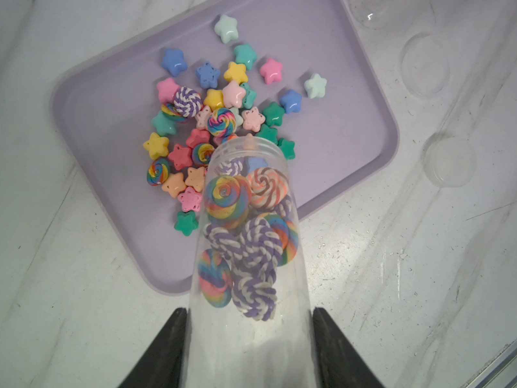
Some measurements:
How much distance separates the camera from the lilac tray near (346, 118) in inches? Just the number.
9.5

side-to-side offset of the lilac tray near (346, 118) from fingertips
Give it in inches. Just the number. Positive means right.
4.3

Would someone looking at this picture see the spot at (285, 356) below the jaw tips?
yes

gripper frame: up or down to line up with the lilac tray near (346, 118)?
up

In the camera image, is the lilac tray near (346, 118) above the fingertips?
yes

